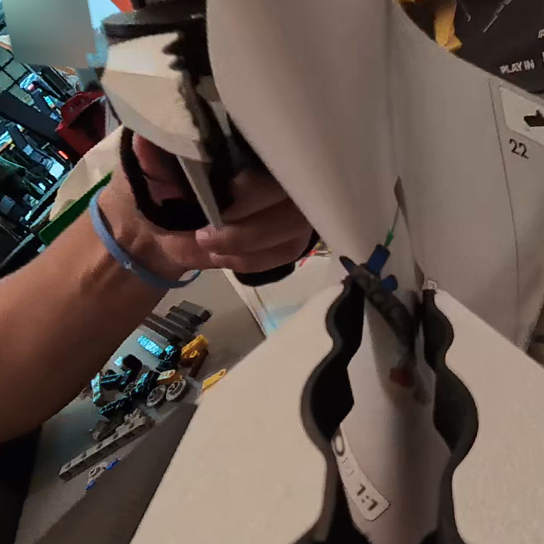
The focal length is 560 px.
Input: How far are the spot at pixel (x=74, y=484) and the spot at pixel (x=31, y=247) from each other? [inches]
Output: Roughly 39.4in in a straight line.
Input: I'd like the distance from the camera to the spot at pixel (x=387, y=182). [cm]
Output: Roughly 12.9cm.
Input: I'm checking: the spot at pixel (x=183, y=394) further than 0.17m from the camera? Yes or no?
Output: Yes.
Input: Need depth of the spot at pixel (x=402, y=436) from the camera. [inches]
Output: I'd say 5.6in.
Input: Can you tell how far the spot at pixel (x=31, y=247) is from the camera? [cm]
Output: Roughly 134.1cm from the viewpoint.
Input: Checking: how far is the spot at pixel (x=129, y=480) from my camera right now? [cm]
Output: Depth: 8.4cm.
